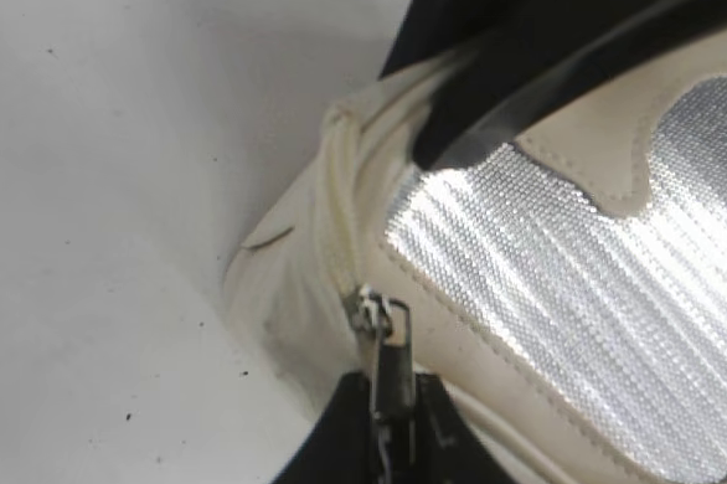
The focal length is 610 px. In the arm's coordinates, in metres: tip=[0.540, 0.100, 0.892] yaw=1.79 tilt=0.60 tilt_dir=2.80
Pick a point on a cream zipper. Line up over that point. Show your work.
Cream zipper: at (343, 242)
Going straight down, the gripper lands at: (268, 378)
Error right in the picture: about -0.014 m (as if seen from straight overhead; perspective puts the point's pixel right of the landing spot)
Error up in the picture: about 0.036 m
Picture right, in the arm's axes = (cos(yaw), sin(yaw)) = (cos(1.79), sin(1.79)) = (-0.217, 0.976)
Picture up, in the arm's axes = (-sin(yaw), cos(yaw)) = (-0.976, -0.217)
Move = error right * picture right + error up * picture up = -0.014 * (-0.217, 0.976) + 0.036 * (-0.976, -0.217) = (-0.032, -0.021) m
New position = tip + move = (0.540, 0.100) + (-0.032, -0.021) = (0.508, 0.079) m
Length of the move = sqrt((-0.032)^2 + (-0.021)^2) = 0.038 m
Lined up before moving (within 0.02 m)? 0.038 >= 0.02, so no
